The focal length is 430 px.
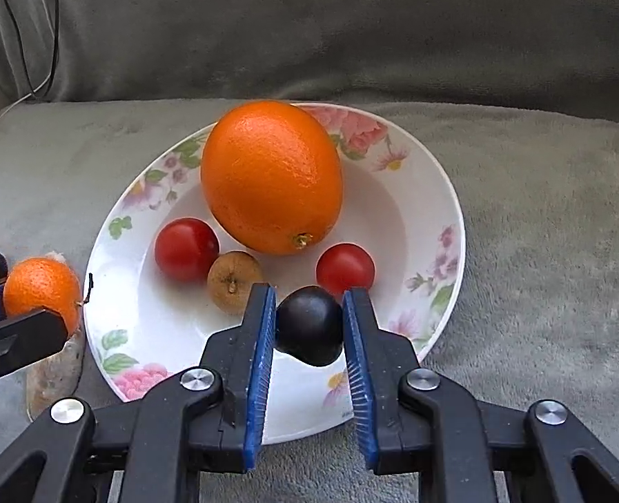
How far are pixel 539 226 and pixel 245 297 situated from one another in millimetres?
142

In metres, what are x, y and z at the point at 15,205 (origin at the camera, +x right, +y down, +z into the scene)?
(-0.247, -0.030, 0.296)

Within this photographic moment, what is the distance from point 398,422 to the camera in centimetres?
7.7

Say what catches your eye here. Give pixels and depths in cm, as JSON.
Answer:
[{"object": "dark grape", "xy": [310, 324], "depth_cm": 12.0}, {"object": "grey blanket", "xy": [612, 252], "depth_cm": 16.7}, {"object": "brown longan", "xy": [234, 281], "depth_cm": 18.1}]

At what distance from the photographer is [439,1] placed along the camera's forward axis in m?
0.207

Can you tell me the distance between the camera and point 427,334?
144 millimetres

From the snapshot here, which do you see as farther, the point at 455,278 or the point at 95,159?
the point at 95,159

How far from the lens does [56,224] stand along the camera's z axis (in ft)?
0.882

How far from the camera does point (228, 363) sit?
9.1 centimetres

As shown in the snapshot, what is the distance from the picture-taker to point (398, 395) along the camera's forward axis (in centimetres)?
8.3

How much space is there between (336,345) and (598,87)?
0.753 feet

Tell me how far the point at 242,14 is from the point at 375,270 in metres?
0.199

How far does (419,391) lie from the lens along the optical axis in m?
0.081

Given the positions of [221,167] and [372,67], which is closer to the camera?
[221,167]

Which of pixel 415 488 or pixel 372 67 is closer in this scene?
pixel 415 488

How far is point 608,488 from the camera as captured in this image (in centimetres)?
5.1

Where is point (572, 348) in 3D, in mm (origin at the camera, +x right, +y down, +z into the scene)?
(110, 44, 152)

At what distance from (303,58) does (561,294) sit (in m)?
0.223
